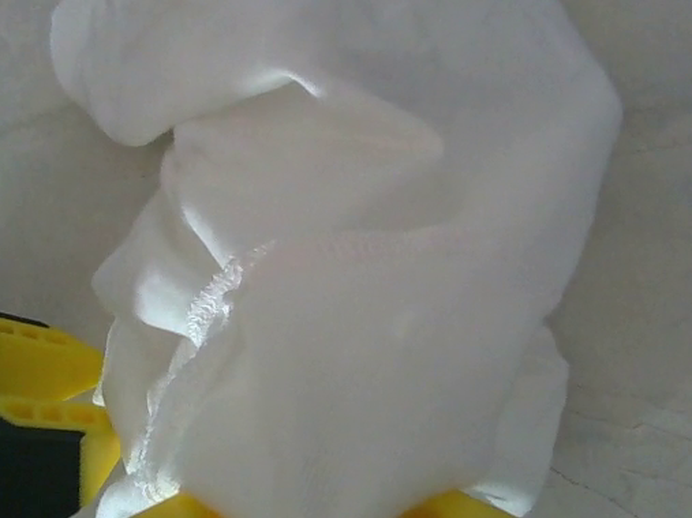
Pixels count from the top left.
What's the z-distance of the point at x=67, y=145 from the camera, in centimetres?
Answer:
I'd say 32.1 cm.
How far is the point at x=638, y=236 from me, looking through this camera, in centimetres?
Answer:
The point at x=638, y=236 sits about 20.8 cm away.
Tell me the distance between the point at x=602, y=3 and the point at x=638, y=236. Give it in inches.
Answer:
Around 4.0 in.
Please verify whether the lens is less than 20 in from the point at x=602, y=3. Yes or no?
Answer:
yes
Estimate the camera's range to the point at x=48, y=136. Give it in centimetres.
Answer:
33.0 cm, roughly.
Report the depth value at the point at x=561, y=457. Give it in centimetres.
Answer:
Somewhere near 20.1 cm.
